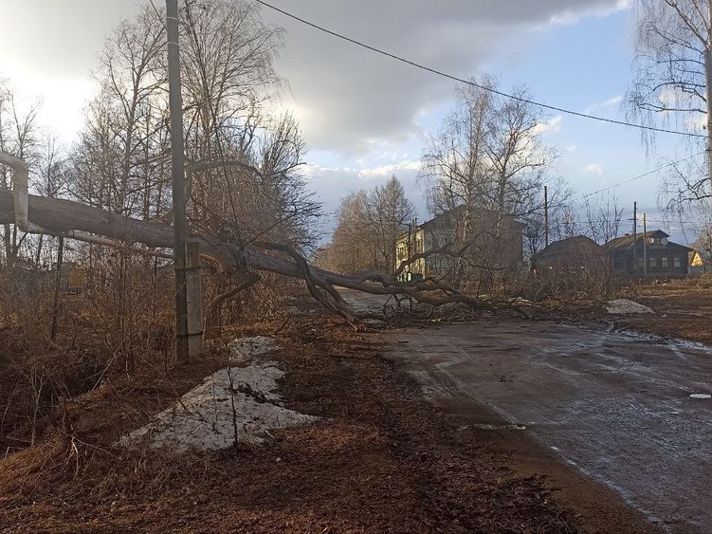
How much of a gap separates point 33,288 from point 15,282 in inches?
53.5

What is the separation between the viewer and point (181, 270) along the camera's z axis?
8.85m

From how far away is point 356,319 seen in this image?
17.5m

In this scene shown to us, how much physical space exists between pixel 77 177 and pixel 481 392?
1992 cm

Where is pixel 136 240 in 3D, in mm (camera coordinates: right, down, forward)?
(-3909, -474, 10288)

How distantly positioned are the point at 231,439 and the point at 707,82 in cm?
1675

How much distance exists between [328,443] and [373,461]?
25.3 inches

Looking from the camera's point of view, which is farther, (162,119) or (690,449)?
(162,119)

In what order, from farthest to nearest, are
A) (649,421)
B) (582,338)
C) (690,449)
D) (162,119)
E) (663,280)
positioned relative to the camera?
(663,280) → (162,119) → (582,338) → (649,421) → (690,449)

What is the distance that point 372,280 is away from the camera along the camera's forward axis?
17.8 metres

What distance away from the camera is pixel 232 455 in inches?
198

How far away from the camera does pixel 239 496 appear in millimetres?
4148

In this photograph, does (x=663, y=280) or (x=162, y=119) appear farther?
(x=663, y=280)

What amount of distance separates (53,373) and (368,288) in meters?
10.8

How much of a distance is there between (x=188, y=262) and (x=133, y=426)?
3807 mm

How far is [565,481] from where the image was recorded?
455 centimetres

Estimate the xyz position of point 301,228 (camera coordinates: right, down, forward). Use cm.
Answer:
(-219, -154, 2302)

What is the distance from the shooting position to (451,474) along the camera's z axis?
15.4 ft

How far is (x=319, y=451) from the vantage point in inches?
203

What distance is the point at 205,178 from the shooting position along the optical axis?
50.8ft

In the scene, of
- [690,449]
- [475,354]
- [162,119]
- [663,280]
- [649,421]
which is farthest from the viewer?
[663,280]

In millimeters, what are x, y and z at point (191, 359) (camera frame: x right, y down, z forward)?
(-2499, 1406, 8747)

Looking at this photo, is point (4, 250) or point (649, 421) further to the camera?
point (4, 250)
